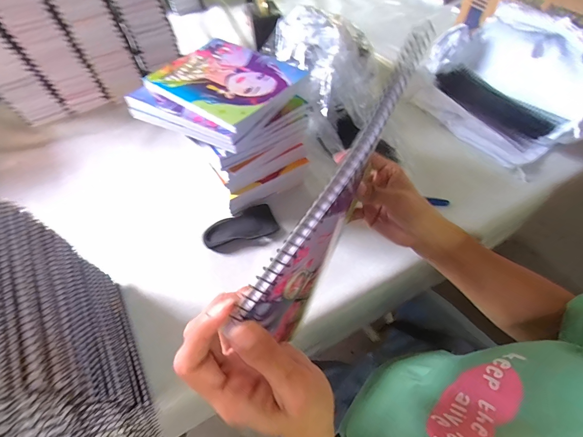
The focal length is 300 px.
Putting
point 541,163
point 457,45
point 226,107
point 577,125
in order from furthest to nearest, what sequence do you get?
point 457,45
point 541,163
point 577,125
point 226,107

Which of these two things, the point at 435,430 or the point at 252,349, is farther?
the point at 435,430

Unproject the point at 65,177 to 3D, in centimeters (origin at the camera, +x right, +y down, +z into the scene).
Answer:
(-45.1, -8.2, 61.1)

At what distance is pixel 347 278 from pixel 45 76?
74.7 cm

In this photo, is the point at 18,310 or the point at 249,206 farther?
the point at 249,206

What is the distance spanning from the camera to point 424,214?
32.6 cm

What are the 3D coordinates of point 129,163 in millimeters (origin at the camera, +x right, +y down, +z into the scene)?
(-334, -113, 628)

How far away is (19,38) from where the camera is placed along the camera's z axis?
58.9 cm

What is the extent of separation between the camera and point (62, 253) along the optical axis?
0.34m

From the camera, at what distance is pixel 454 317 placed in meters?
0.55

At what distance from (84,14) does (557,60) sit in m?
0.88

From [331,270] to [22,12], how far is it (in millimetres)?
729

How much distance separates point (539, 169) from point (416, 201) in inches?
13.55

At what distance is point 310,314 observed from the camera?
0.42m

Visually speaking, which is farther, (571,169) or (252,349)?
(571,169)

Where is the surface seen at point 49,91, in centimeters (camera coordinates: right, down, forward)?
(-53.3, -28.0, 67.1)

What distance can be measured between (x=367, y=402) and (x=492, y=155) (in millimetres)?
455

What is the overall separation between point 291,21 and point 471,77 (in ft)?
1.28

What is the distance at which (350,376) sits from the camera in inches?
20.16

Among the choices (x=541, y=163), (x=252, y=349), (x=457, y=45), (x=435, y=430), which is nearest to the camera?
(x=252, y=349)

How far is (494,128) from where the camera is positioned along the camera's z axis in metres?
0.57

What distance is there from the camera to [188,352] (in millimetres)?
159

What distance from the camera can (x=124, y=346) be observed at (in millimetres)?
386
